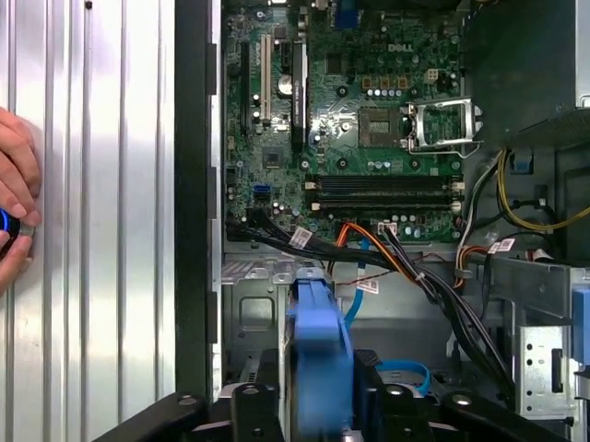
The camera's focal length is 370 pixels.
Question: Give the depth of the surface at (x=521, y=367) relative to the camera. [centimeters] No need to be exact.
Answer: 23 cm.

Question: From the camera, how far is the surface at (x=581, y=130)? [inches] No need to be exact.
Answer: 12 in.

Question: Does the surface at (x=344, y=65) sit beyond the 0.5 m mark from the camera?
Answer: No.

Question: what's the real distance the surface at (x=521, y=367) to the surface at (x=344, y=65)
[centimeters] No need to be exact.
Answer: 31 cm.

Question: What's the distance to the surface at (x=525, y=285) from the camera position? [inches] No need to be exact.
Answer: 11 in.

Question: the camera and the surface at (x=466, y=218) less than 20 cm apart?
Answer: No.

